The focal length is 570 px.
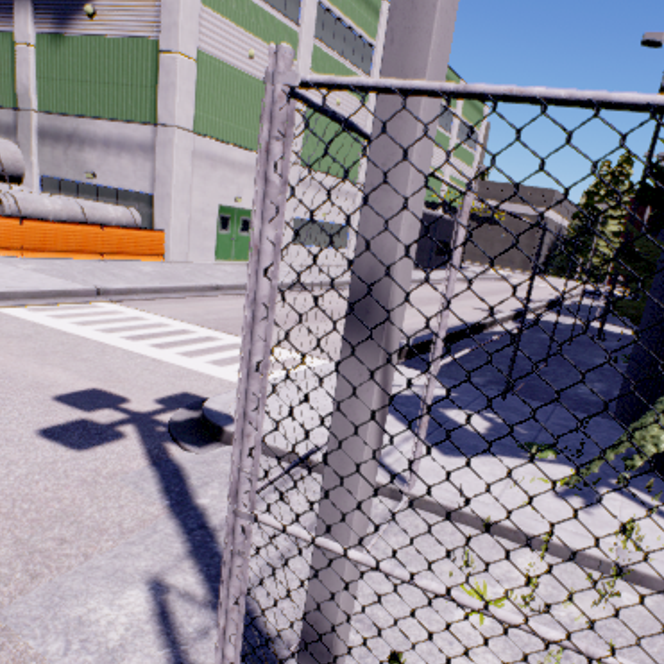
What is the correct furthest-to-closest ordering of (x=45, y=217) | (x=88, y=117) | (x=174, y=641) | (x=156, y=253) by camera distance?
(x=88, y=117), (x=156, y=253), (x=45, y=217), (x=174, y=641)

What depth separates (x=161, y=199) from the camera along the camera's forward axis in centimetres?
2461

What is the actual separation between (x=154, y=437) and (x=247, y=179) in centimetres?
2308

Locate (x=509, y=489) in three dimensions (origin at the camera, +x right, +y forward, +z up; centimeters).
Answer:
(200, 610, -178)

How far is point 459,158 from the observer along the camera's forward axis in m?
54.0

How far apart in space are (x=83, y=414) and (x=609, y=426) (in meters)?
7.99

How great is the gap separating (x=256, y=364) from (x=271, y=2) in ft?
97.0

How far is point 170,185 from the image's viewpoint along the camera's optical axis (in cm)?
2430

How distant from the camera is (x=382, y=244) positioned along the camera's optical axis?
7.10 feet

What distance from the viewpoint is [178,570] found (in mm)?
4264

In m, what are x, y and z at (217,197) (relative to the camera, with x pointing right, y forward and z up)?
(-4.90, 26.90, 5.63)

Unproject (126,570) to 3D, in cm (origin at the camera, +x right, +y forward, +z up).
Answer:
(-154, 421, -181)

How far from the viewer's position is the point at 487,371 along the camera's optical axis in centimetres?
1313

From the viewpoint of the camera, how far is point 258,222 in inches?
84.0

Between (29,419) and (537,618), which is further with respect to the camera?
(29,419)

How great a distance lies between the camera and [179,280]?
72.1 ft

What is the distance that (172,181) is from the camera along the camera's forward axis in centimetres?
2425

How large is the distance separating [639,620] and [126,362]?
850 centimetres

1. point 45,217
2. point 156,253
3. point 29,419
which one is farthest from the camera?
point 156,253

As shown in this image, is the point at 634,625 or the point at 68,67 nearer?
the point at 634,625

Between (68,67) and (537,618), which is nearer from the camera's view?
(537,618)

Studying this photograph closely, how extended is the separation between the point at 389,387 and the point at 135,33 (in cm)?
2614

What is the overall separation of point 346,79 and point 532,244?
3251 inches
